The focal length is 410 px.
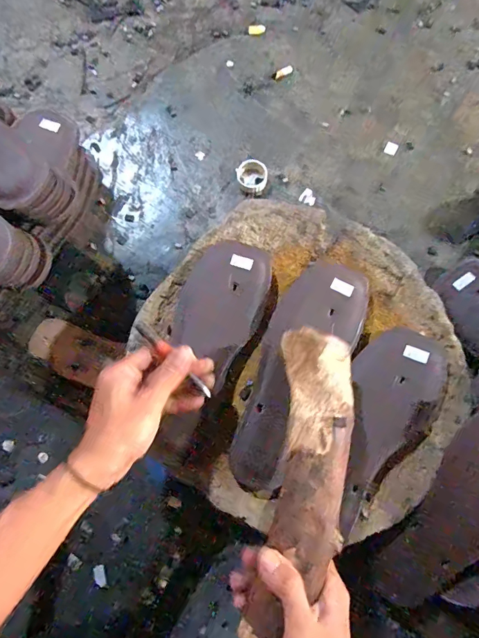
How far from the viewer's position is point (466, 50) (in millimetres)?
626

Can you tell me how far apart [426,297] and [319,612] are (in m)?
0.32

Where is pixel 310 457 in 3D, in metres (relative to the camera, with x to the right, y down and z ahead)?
(0.060, 0.117, 0.352)

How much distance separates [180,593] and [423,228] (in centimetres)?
54.0

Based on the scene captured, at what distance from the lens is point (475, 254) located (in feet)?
1.76

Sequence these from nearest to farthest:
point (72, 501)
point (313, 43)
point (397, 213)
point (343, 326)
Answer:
point (72, 501) → point (343, 326) → point (397, 213) → point (313, 43)

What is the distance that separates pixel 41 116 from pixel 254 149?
279mm

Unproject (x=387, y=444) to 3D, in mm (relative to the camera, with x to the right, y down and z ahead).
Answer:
(152, 128, 424)

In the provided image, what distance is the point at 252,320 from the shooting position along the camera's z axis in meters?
0.46

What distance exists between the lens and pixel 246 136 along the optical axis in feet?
1.97

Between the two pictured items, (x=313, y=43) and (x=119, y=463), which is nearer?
(x=119, y=463)

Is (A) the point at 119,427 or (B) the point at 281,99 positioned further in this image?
(B) the point at 281,99

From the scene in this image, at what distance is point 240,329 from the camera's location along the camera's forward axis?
18.03 inches

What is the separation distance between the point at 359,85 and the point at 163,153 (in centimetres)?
30.9

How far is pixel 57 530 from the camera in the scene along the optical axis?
12.17 inches

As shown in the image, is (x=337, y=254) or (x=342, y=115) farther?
(x=342, y=115)

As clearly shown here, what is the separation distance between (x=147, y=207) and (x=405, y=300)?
0.36 meters

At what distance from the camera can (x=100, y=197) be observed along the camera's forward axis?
569 millimetres

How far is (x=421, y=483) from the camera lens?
0.42 m

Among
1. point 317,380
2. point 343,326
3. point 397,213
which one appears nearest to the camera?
point 317,380

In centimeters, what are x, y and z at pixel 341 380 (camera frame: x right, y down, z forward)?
(9.3, 5.7, 37.9)

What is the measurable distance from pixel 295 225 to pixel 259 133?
0.20 m

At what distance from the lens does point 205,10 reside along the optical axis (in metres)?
0.66
